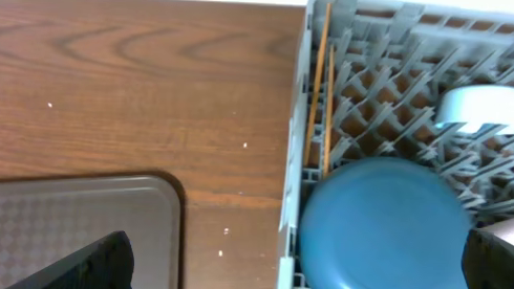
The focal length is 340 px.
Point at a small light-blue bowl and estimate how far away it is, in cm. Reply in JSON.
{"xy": [487, 108], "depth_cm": 39.2}
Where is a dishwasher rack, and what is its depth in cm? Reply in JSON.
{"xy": [377, 31], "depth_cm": 52.1}
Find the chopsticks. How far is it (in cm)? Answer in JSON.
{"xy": [329, 96], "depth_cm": 49.7}
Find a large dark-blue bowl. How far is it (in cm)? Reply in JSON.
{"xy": [382, 241], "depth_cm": 35.1}
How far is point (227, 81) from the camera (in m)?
0.528
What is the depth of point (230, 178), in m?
0.472
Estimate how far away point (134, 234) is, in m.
0.434
